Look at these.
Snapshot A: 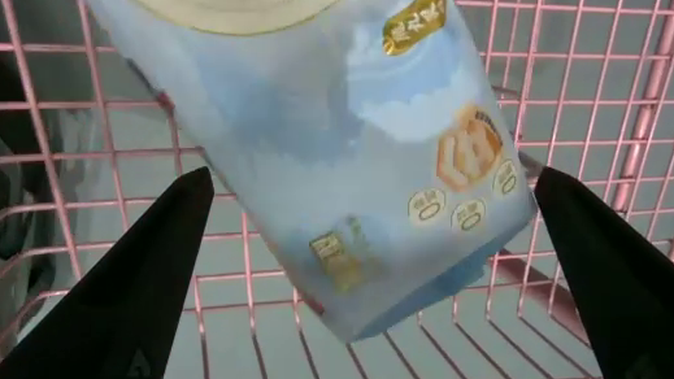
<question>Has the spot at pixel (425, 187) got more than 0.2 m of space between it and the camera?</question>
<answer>no</answer>
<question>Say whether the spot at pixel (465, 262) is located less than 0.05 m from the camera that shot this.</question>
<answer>no</answer>
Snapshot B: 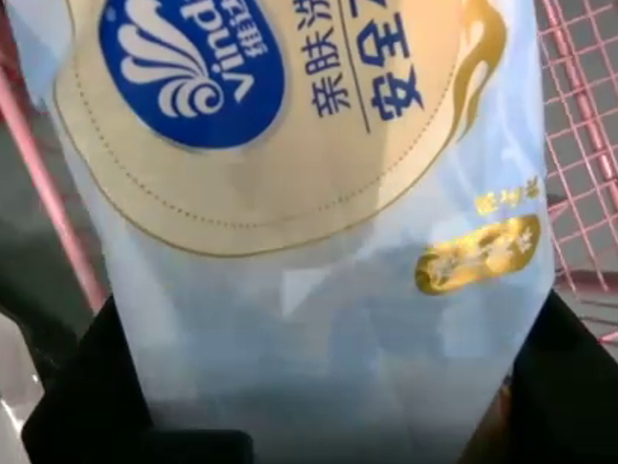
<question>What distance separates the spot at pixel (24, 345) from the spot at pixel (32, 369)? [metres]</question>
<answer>0.035 m</answer>
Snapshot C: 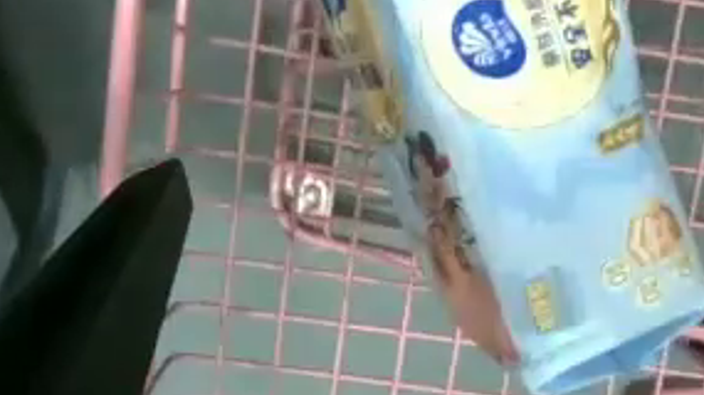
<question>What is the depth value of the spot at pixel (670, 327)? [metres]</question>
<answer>0.239 m</answer>
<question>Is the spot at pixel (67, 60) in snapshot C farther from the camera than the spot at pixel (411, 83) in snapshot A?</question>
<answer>yes</answer>
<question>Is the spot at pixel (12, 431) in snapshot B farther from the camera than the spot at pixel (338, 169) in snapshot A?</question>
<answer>yes</answer>
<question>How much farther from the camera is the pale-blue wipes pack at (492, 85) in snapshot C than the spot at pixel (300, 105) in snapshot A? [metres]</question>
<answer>0.136 m</answer>
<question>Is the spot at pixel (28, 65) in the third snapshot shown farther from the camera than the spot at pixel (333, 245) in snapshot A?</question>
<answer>yes</answer>
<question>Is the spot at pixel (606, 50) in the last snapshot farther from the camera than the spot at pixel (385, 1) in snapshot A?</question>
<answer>yes</answer>
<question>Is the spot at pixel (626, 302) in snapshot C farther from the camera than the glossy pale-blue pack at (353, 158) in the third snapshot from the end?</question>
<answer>yes</answer>
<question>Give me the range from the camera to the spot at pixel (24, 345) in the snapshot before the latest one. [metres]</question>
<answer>0.660 m</answer>
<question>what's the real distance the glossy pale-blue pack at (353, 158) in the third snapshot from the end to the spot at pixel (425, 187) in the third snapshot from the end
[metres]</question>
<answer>0.019 m</answer>
